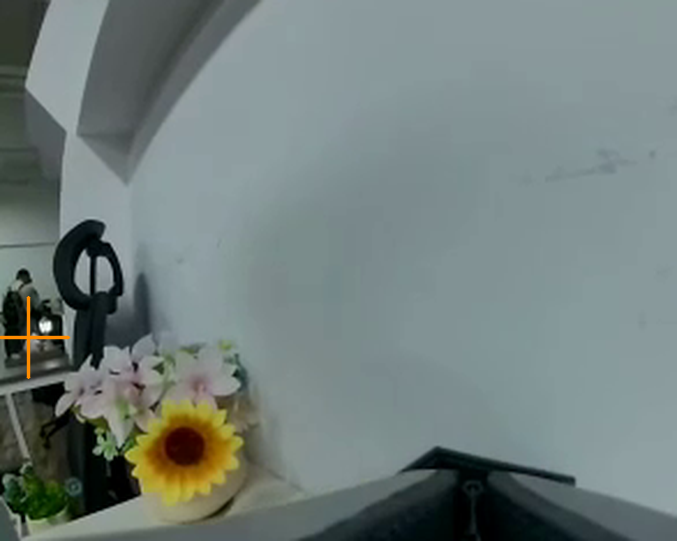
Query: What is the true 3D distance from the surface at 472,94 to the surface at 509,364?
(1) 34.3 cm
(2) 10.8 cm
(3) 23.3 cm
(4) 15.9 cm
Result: 4
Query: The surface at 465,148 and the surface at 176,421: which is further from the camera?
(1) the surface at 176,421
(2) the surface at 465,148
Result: 1
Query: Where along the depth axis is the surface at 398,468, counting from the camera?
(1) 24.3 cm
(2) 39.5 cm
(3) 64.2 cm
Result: 1
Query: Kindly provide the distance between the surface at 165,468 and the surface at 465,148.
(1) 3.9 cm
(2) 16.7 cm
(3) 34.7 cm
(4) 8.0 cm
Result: 3
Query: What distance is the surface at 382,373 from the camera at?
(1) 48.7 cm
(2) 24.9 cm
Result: 2
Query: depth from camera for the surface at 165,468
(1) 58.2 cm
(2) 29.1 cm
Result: 2
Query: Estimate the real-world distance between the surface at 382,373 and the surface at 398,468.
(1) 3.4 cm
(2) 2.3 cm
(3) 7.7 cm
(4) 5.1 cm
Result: 3
